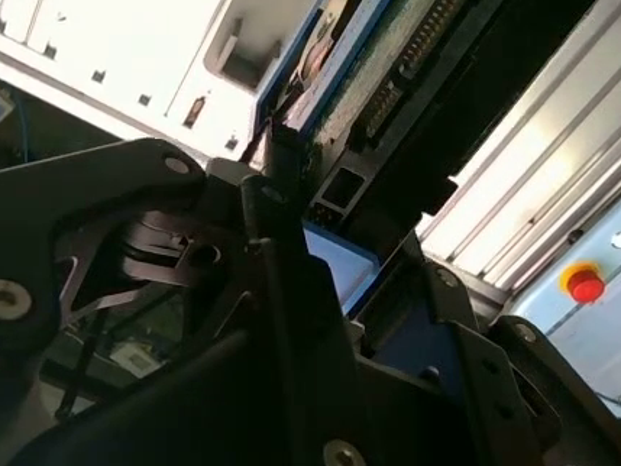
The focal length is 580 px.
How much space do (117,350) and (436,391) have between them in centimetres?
176.0

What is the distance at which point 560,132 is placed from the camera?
0.49 meters

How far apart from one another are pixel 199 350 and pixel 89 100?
430mm

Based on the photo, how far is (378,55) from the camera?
0.13m

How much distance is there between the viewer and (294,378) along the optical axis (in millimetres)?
76

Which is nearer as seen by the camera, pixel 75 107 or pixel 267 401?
pixel 267 401

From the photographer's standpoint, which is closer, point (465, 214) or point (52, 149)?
point (465, 214)

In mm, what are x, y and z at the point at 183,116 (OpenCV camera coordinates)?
(-106, -96, 469)

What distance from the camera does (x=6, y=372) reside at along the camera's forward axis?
6.6 cm

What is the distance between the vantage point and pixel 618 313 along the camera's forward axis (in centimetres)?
56.4

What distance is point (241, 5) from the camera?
415 mm

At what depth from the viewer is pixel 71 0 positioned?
41.6 cm

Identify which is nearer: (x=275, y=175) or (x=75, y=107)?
(x=275, y=175)

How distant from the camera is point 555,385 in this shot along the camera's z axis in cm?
11.4

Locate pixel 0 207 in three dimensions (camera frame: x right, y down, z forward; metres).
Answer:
(-0.045, -0.004, 0.081)

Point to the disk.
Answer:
[327, 29]

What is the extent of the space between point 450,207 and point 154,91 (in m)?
0.28

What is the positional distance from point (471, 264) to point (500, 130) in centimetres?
14.1
